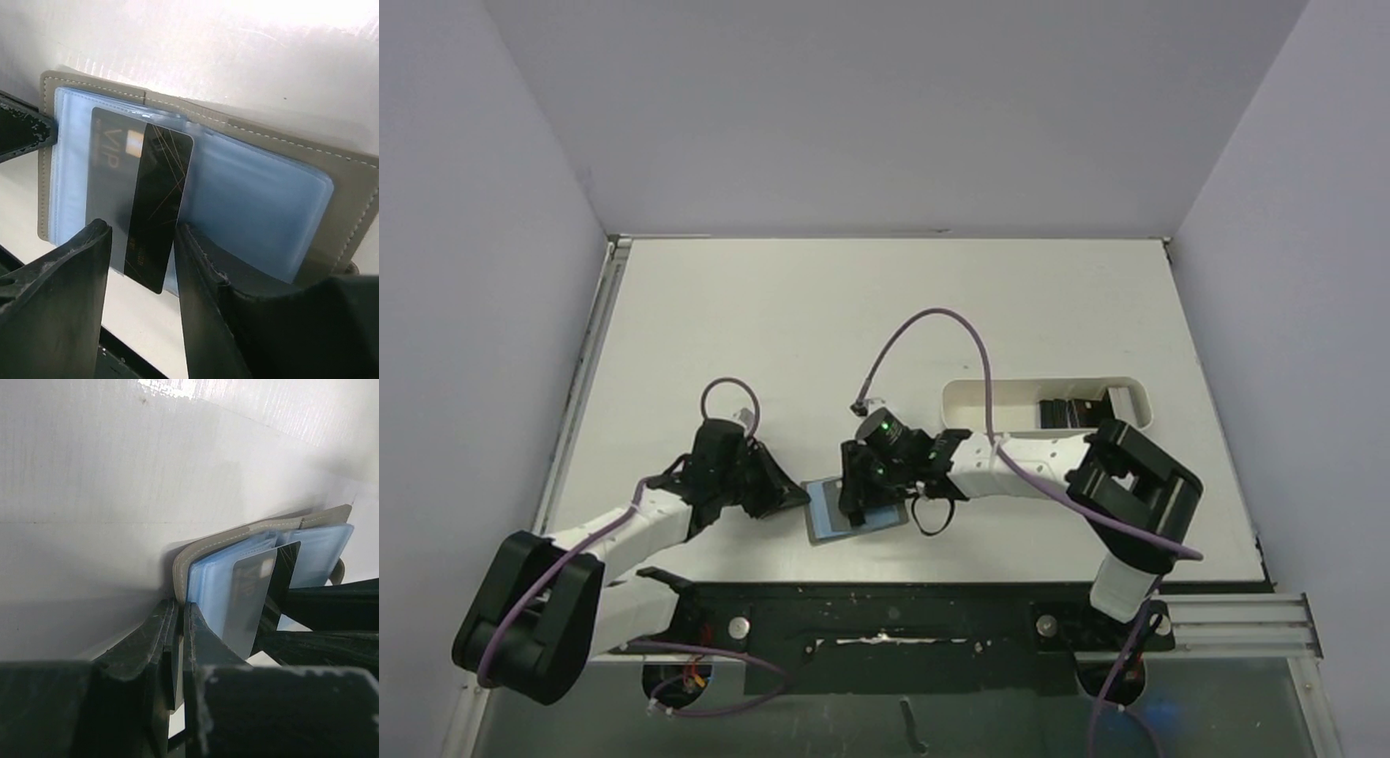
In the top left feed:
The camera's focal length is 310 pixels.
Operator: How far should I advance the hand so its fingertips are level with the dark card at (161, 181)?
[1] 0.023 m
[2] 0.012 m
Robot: [2] 0.012 m
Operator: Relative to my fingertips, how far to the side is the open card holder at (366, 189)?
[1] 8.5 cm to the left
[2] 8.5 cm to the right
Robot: [2] 8.5 cm to the right
